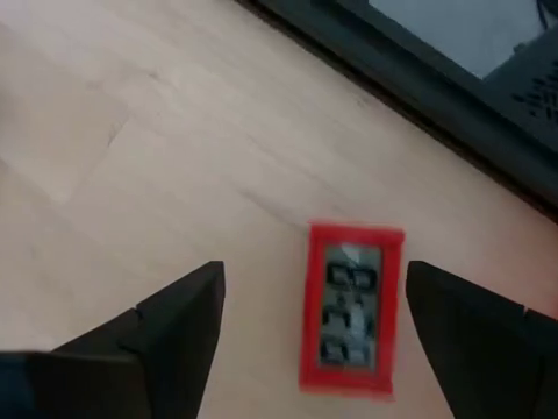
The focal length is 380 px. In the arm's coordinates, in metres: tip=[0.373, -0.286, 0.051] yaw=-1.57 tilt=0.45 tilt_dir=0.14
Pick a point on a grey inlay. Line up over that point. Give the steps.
Grey inlay: at (352, 309)
Where the gripper would land: (313, 271)
Gap right in the image ≈ 0.014 m
Gap up in the image ≈ -0.013 m
Image right, in the arm's axes = (cos(yaw), sin(yaw)) = (cos(-1.57), sin(-1.57)) = (0.001, -1.000)
Image up, in the arm's axes = (-sin(yaw), cos(yaw)) = (1.000, 0.001)
Move = gap right × image right + gap up × image up = 0.014 × (0.001, -1.000) + (-0.013) × (1.000, 0.001) = (-0.013, -0.014) m
Target = tip + move = (0.373, -0.286) + (-0.013, -0.014) = (0.360, -0.300) m
Distance to move = √((-0.013)² + (-0.014)²) = 0.019 m
Already lined up (within 0.02 m)? 0.019 < 0.02, so yes
